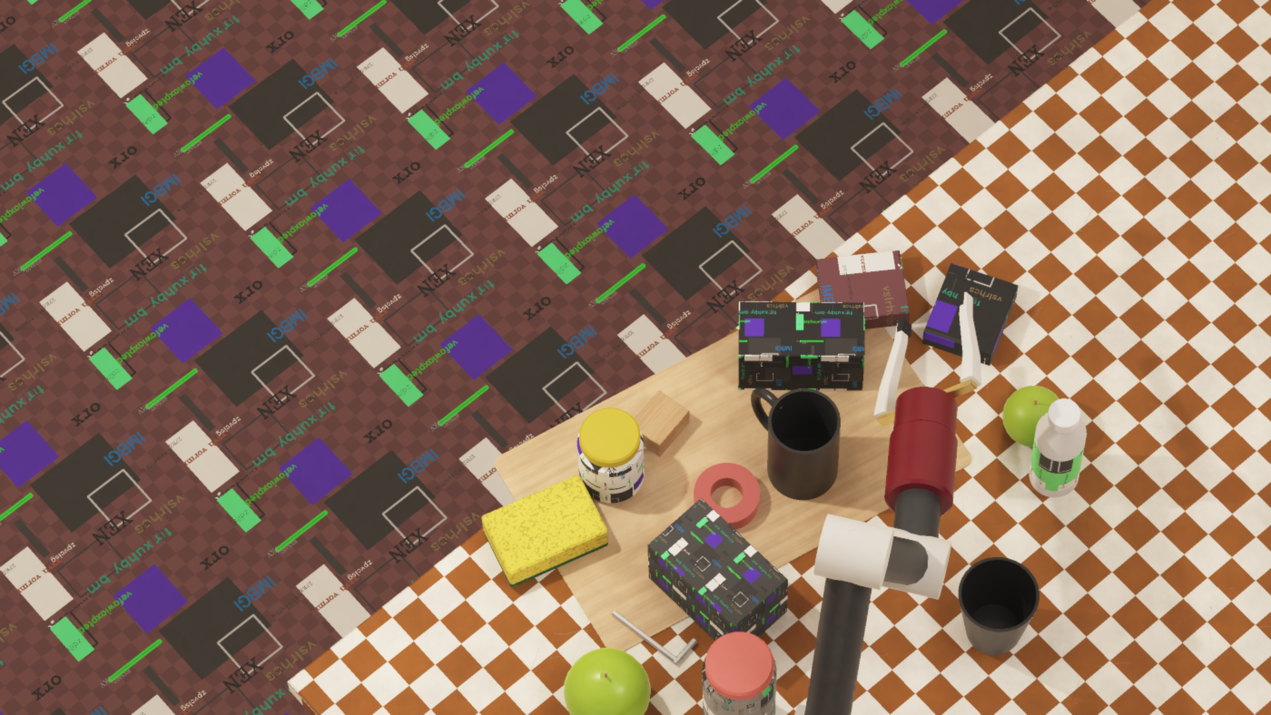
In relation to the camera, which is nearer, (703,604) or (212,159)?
(703,604)

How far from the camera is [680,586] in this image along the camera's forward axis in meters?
3.999

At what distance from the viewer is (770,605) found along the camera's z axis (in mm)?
3989

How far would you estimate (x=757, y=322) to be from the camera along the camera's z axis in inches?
161.24

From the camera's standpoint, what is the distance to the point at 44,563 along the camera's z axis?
502.9 cm

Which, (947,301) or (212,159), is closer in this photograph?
(947,301)

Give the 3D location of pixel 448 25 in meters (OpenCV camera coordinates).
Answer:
(-0.238, -0.424, 5.347)

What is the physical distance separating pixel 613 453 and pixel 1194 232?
25.84 inches

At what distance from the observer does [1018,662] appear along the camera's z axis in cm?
401.8

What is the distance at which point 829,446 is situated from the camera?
13.142 feet

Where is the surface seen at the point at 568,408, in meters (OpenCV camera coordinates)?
(-0.081, 0.063, 5.105)

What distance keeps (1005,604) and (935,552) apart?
0.248m

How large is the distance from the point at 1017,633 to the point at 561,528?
45.2 cm

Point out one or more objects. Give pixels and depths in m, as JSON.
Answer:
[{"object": "bottle", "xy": [1058, 449], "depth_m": 4.001}]

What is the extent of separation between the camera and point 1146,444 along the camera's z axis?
4117 millimetres

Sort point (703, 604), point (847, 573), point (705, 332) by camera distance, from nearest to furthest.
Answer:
point (847, 573)
point (703, 604)
point (705, 332)

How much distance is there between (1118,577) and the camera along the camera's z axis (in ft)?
13.305

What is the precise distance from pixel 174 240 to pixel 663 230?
23.98 inches
